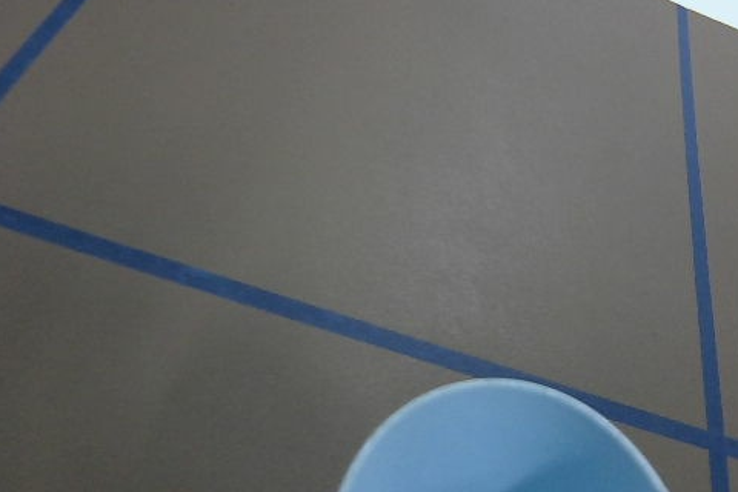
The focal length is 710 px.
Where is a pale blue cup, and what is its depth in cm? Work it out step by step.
Position in the image: (494, 472)
Edge pixels: (348, 472), (654, 472)
Size in pixels = 654 - 348 = 306 px
Actual size ≈ 6.6 cm
Depth = focal length · actual size / size in pixels = 710 · 6.6 / 306 = 15.3 cm
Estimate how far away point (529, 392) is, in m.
0.159
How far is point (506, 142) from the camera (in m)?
0.441
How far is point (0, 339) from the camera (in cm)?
27.7
